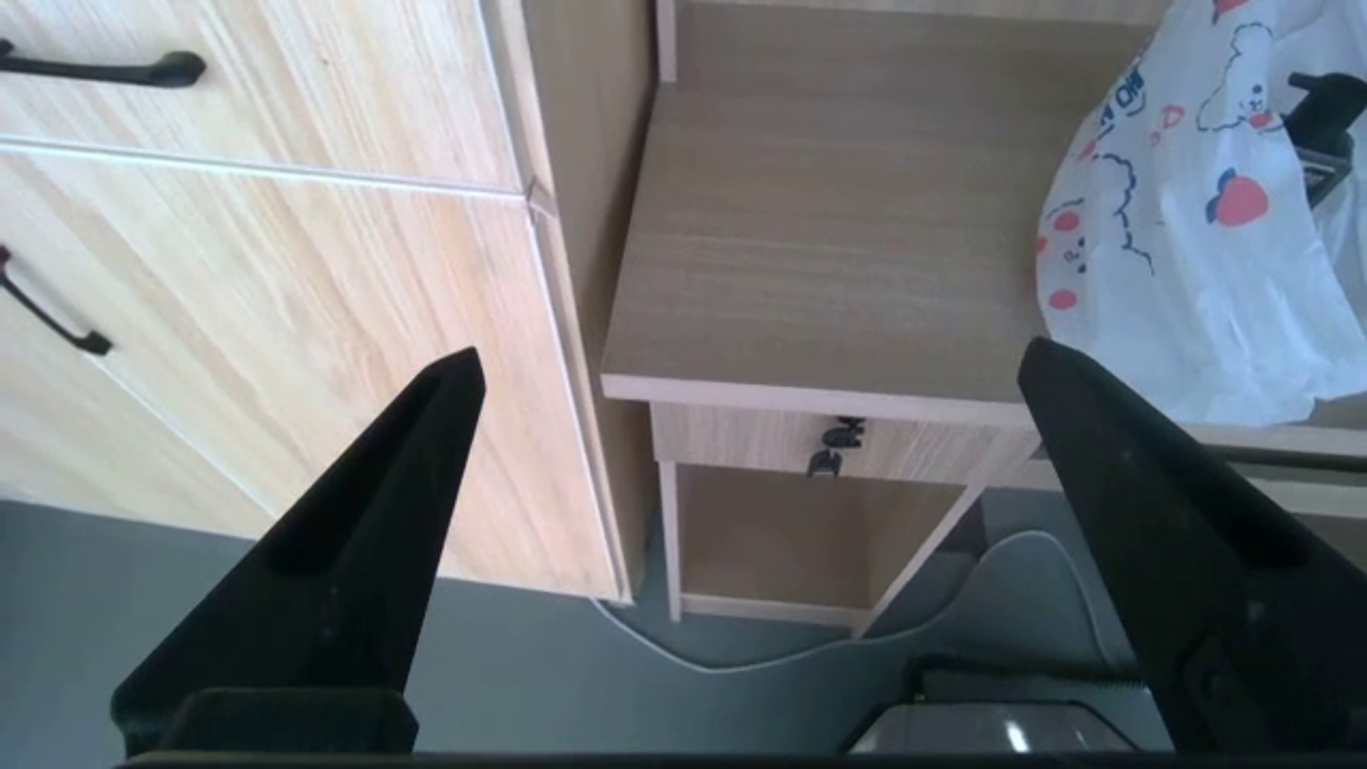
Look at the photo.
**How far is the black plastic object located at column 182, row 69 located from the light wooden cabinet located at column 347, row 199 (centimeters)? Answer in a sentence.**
From the black plastic object located at column 182, row 69 to the light wooden cabinet located at column 347, row 199 it is 9.7 centimetres.

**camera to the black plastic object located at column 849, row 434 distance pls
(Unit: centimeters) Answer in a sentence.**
The distance from the camera to the black plastic object located at column 849, row 434 comes out to 49.8 centimetres.

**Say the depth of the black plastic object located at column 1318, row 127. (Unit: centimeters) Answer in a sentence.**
The distance from the camera to the black plastic object located at column 1318, row 127 is 44.6 centimetres.

